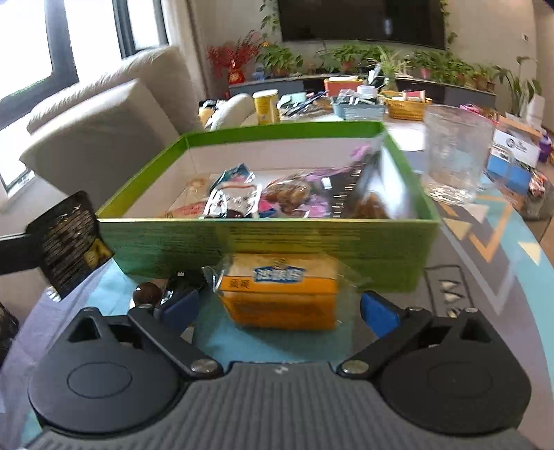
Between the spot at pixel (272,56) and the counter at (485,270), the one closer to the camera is the counter at (485,270).
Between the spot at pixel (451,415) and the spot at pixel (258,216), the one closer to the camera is the spot at pixel (451,415).
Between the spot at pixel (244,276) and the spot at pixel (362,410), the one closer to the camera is the spot at pixel (362,410).
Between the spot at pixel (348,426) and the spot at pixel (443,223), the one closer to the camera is the spot at pixel (348,426).
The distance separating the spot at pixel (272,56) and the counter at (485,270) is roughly 2351 millimetres.
